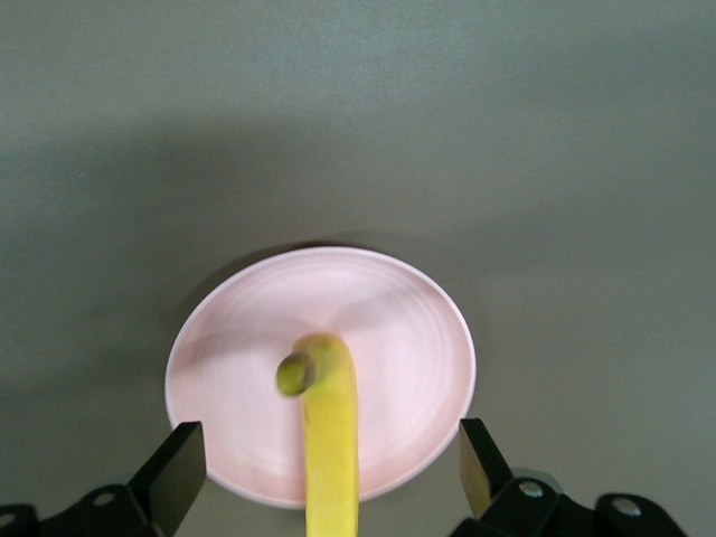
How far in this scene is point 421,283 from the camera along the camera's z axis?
0.264 meters

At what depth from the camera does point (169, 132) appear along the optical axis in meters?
0.229

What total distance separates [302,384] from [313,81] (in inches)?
6.20

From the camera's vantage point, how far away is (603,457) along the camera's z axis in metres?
0.368

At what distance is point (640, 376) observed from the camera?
341mm

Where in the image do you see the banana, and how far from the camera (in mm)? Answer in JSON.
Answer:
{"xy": [331, 448], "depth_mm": 247}

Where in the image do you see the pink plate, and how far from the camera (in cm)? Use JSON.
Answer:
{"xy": [414, 336], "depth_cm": 28.3}

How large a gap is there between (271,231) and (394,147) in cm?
8.7

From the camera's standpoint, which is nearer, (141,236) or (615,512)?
(615,512)

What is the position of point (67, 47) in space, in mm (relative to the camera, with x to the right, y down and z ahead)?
(-143, -109, 210)

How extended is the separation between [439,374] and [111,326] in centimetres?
21.1

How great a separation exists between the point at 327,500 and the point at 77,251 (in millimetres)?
205

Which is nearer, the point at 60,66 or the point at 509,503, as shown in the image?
the point at 509,503

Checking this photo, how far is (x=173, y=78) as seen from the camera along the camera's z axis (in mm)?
221

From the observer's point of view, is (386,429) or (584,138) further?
(386,429)

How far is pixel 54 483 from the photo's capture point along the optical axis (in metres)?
0.296

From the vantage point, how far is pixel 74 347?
0.865ft

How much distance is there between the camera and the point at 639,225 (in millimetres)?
292

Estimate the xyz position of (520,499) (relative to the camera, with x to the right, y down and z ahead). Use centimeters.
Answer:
(3.7, 5.3, 10.0)
